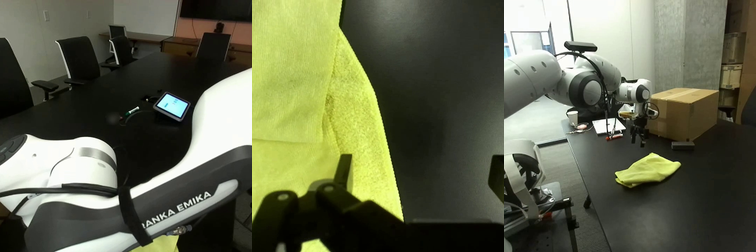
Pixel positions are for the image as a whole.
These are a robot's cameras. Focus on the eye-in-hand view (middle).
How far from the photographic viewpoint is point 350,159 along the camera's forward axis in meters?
0.15

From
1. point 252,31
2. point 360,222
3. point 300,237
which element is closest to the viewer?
point 360,222

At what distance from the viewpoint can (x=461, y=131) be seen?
233mm

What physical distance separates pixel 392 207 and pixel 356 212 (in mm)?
152

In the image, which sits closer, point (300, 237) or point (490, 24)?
point (300, 237)

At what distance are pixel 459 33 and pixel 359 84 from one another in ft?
0.32

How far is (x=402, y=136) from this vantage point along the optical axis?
238mm

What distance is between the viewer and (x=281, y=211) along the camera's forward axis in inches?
3.82

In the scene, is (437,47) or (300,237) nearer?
(300,237)

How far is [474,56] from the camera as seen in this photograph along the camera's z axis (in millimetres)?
225

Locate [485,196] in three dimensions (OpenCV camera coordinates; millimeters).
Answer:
(98, 64, 237)

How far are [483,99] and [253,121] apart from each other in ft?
0.66

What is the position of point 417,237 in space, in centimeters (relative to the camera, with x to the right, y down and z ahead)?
(1.2, 3.3, 7.7)

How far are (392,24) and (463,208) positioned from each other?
0.18 metres

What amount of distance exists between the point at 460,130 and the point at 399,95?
0.208 ft

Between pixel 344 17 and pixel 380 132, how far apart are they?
109 mm

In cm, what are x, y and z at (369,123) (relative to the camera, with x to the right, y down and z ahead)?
(-0.8, -0.2, 22.7)

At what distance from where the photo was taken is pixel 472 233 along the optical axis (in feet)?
0.30

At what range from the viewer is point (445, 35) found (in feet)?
0.74

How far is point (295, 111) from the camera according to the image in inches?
8.63

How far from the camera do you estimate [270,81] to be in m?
0.22

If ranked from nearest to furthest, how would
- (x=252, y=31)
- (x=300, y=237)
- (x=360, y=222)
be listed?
(x=360, y=222) < (x=300, y=237) < (x=252, y=31)

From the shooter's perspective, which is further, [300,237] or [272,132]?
[272,132]
